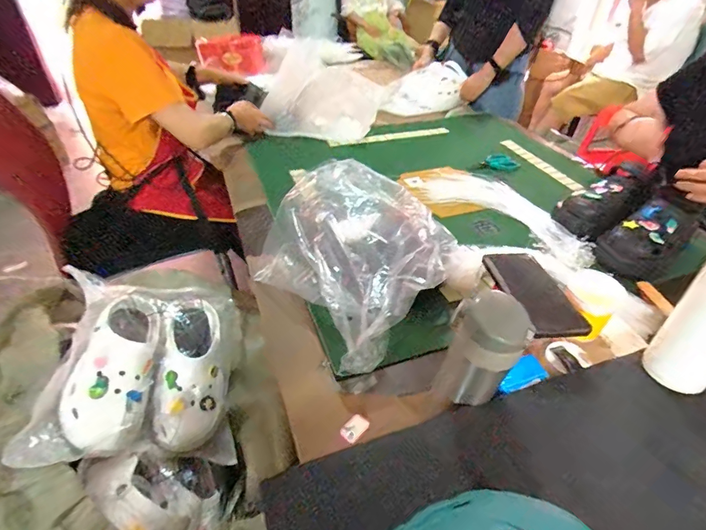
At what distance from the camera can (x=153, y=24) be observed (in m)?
2.014

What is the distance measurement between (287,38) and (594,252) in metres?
1.648

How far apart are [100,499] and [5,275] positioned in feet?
4.657

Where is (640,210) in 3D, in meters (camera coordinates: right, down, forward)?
(0.553, -0.105, 0.772)

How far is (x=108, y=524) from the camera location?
19.07 inches

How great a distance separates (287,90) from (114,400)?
91.6 cm

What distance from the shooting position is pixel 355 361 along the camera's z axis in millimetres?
562

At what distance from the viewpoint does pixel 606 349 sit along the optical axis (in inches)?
22.15

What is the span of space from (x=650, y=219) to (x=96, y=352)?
3.217 ft

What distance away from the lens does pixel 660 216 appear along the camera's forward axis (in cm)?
75.5

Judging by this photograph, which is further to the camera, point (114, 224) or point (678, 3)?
point (678, 3)

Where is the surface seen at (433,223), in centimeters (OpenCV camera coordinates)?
(12.1, -6.2, 59.8)

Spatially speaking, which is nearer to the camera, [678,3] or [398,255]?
[398,255]

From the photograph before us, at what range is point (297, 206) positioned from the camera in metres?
0.728

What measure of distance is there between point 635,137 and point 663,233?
0.286 metres

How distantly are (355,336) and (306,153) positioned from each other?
70.9cm

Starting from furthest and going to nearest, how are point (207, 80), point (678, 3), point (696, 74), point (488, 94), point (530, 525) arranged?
1. point (678, 3)
2. point (488, 94)
3. point (207, 80)
4. point (696, 74)
5. point (530, 525)

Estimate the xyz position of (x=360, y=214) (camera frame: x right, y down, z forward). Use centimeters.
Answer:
(1.3, -8.3, 66.7)

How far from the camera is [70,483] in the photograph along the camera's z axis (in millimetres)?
497

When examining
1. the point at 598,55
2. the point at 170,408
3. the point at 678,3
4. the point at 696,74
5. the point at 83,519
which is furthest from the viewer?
the point at 598,55

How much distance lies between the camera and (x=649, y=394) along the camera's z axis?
1.463 feet

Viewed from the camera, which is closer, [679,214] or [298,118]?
[679,214]

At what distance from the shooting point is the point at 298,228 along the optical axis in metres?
0.724
